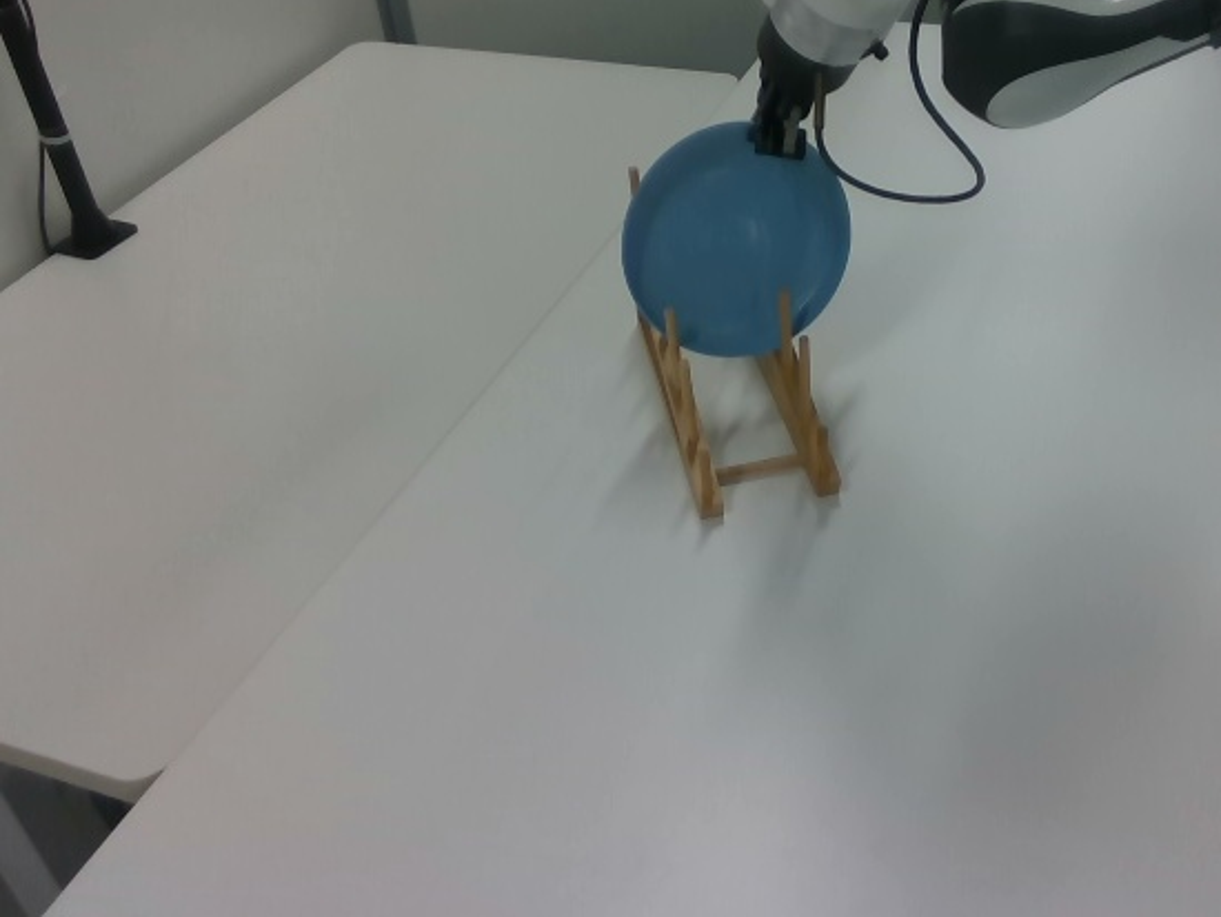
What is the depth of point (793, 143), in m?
1.005
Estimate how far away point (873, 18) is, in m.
0.875
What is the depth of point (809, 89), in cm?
96.9
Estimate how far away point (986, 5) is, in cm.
80.9
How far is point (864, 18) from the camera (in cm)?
87.3
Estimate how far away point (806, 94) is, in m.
0.975
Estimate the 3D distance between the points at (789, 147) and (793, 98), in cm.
3.9
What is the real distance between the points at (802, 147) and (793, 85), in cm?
5.4
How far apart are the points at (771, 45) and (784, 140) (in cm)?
7.8
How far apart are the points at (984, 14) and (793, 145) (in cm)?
22.6
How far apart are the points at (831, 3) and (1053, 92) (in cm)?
15.5
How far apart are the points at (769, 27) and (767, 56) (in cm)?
2.1
